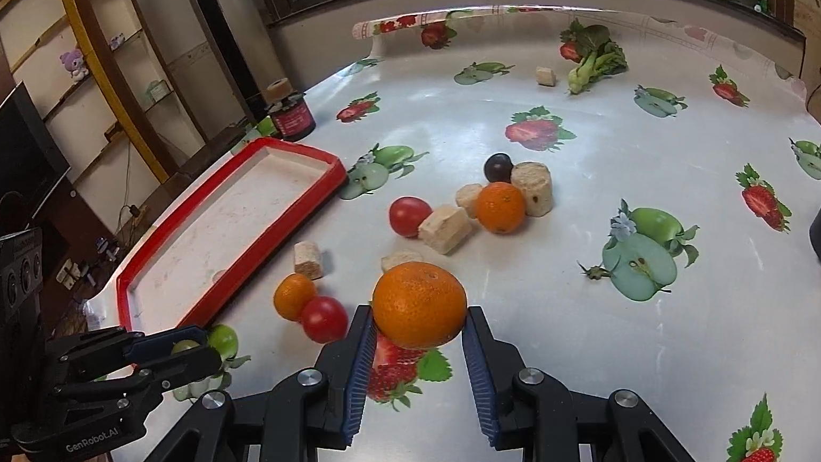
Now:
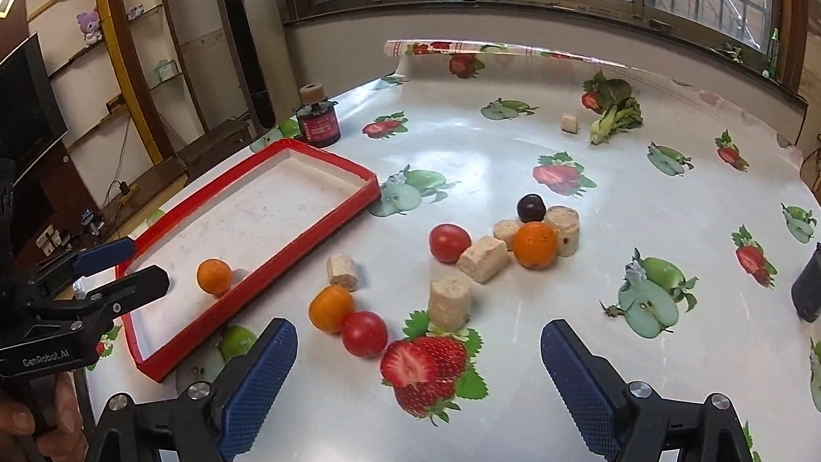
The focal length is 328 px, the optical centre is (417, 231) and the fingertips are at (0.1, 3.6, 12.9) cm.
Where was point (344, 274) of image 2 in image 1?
[306, 261]
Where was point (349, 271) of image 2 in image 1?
[311, 258]
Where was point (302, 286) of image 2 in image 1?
[275, 278]
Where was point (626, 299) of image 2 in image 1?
[611, 258]
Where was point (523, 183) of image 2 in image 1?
[495, 144]
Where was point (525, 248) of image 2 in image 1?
[487, 212]
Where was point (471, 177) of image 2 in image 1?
[439, 146]
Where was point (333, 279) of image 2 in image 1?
[297, 268]
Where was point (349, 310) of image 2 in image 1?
[309, 297]
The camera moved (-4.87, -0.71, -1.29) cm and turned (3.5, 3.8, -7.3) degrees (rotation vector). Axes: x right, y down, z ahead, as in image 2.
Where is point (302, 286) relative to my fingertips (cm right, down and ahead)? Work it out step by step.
Same point in image 1: (275, 278)
Lens distortion: too large to triangulate
Estimated depth ~ 27.0 cm
Right of the camera ~ -9.9 cm
Down from the camera ~ 4.8 cm
Offset = (right, down, depth) - fingertips = (-9.9, 4.8, 27.0) - (0.1, 3.6, 12.9) = (-10.0, 1.2, 14.1) cm
Between the fingers? no
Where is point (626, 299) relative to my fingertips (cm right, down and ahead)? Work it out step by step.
Same point in image 1: (611, 258)
Lens distortion: too large to triangulate
Estimated depth ~ 22.1 cm
Right of the camera ~ 16.8 cm
Down from the camera ~ 5.5 cm
Offset = (right, down, depth) - fingertips = (16.8, 5.5, 22.1) - (0.1, 3.6, 12.9) = (16.7, 1.9, 9.2) cm
Between the fingers? no
